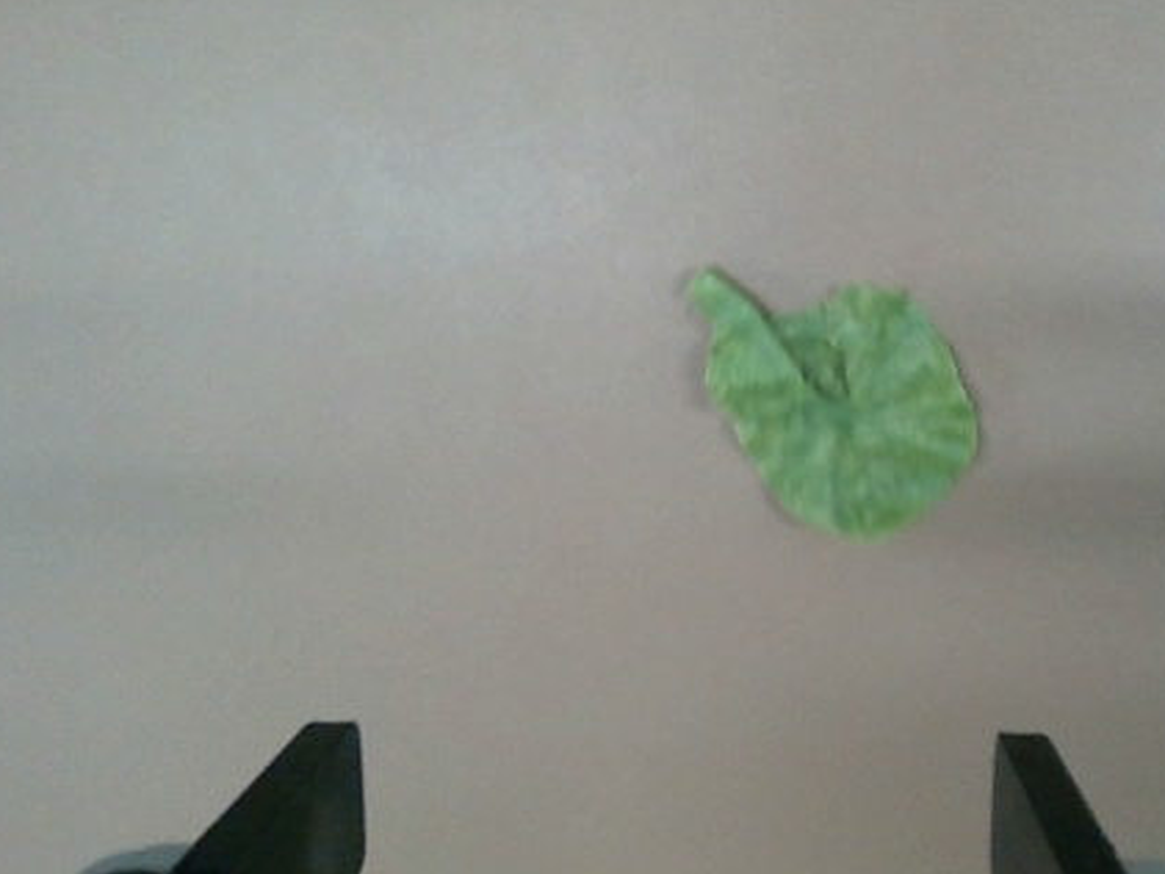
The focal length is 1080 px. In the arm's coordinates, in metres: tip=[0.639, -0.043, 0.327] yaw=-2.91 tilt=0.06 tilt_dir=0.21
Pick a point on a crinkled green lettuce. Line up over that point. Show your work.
Crinkled green lettuce: at (839, 394)
Where the gripper would land: (767, 452)
Gap right in the picture ≈ 0.034 m
Gap up in the picture ≈ 0.027 m
Picture right, in the arm's axes = (cos(yaw), sin(yaw)) = (cos(-2.91), sin(-2.91)) = (-0.973, -0.230)
Picture up, in the arm's axes = (-sin(yaw), cos(yaw)) = (0.230, -0.973)
Move = gap right · picture right + gap up · picture up = 0.034 · (-0.973, -0.230) + 0.027 · (0.230, -0.973) = (-0.027, -0.034) m
Goal = tip + move = (0.639, -0.043) + (-0.027, -0.034) = (0.612, -0.077) m
Length of the move = √((-0.027)² + (-0.034)²) = 0.043 m
Lined up before moving (within 0.02 m)? 0.043 ≥ 0.02, so no
